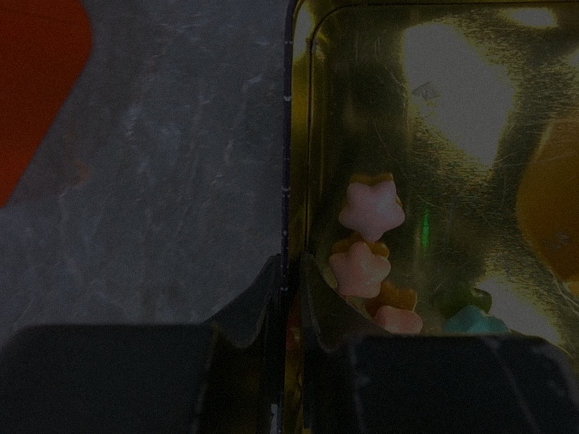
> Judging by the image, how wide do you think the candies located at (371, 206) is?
Somewhere near 1.0 inches.
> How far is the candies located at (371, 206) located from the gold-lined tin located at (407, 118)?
1.5 inches or so.
